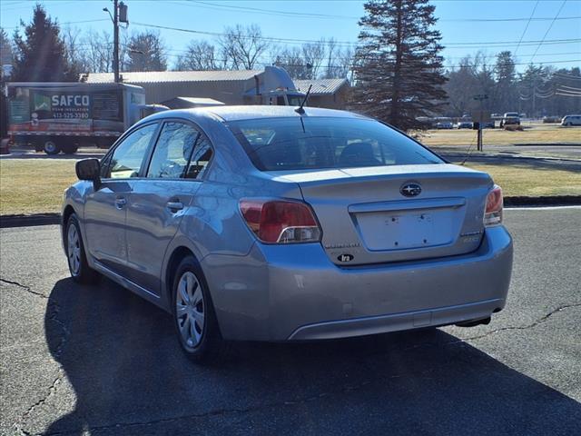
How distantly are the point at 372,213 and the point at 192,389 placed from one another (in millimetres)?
1483

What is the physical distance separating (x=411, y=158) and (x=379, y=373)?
4.88ft

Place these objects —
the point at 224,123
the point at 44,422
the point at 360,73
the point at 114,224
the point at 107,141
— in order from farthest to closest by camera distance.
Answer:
the point at 360,73 → the point at 107,141 → the point at 114,224 → the point at 224,123 → the point at 44,422

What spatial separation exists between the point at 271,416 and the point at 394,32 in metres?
43.0

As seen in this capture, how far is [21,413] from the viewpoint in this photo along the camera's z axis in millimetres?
3592

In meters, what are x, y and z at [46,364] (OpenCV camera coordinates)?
(-1.60, 0.96, 4.31)

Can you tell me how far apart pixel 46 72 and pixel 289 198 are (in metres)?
46.1

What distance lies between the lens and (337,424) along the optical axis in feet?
11.1

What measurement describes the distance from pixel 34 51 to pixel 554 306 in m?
46.1

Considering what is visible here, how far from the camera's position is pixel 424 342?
15.4 ft

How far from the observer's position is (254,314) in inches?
145

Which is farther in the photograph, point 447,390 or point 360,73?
point 360,73

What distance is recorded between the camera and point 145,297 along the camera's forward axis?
4.96m

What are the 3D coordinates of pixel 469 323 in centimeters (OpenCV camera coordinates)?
(119, 70, 434)

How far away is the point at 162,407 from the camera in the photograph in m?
3.64

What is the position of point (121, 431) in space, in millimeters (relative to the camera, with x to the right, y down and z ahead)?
(-868, 1091, 3363)

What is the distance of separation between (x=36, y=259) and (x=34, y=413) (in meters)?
4.41

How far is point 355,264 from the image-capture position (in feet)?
12.1

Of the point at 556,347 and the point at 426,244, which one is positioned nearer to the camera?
the point at 426,244

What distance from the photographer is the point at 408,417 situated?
11.4 ft

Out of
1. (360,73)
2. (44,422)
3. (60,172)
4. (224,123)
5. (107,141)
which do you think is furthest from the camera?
(360,73)

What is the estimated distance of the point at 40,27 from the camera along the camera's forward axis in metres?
45.3
